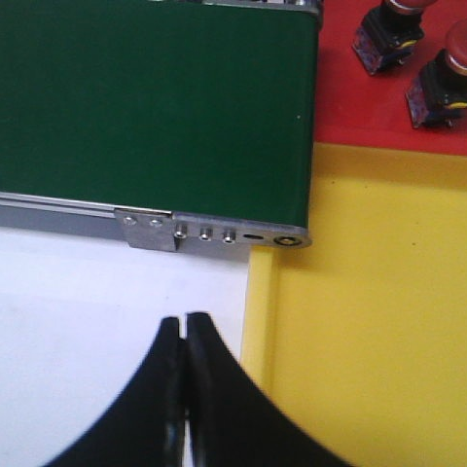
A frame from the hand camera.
How far do the fingertips need to slide left or right to match up with the yellow tray at (370, 331)?
Answer: Something like 11.7 cm to the right.
how much further does the gripper need to advance to be level with the yellow tray at (370, 331)
Answer: 16.9 cm or so.
